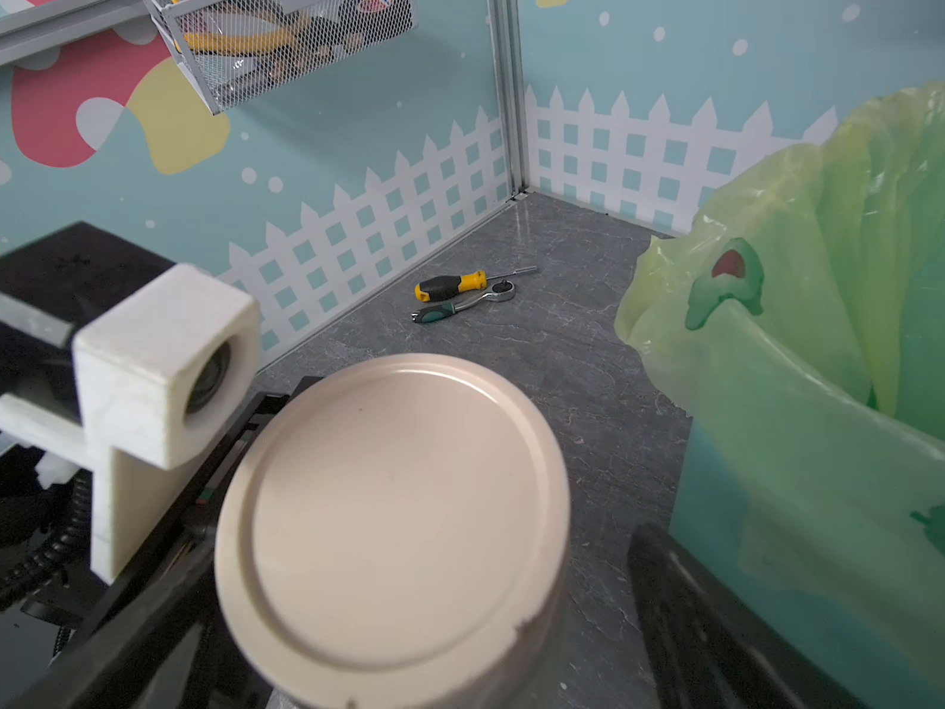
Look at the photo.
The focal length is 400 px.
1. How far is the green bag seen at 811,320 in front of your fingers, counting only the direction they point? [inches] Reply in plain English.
The approach-axis offset between the TCP and the green bag seen at 811,320 is 3.7 in.
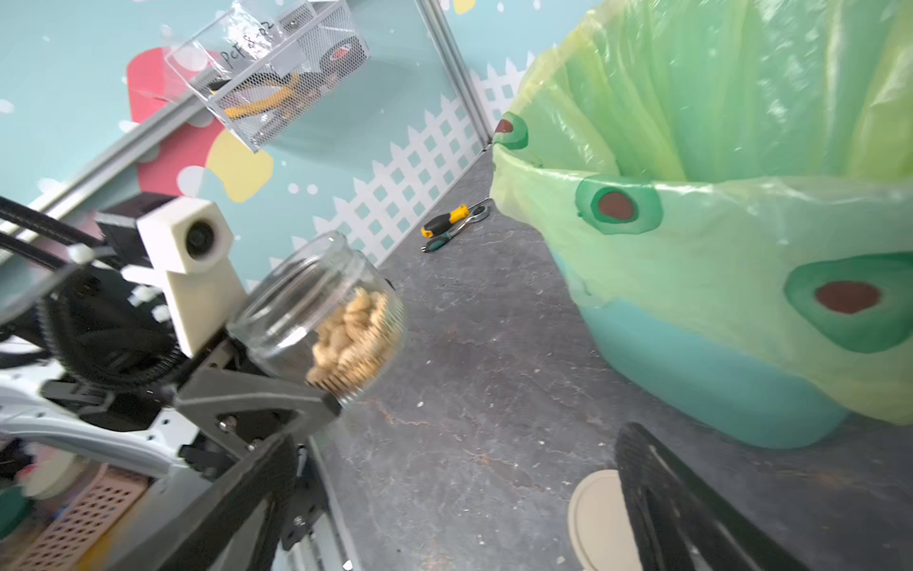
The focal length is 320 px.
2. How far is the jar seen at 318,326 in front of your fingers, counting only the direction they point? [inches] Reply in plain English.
The approach-axis offset between the TCP and the jar seen at 318,326 is 2.9 in.
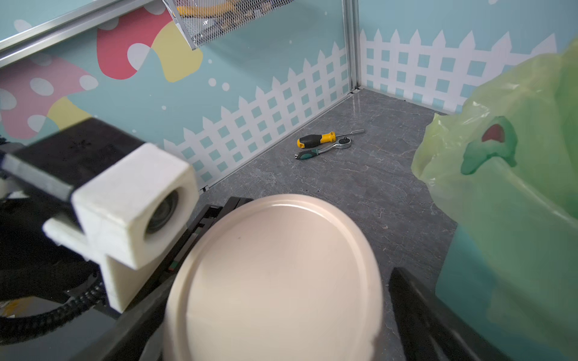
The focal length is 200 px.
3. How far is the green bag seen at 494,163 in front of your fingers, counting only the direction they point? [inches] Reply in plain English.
The approach-axis offset between the TCP and the green bag seen at 494,163 is 1.5 in.
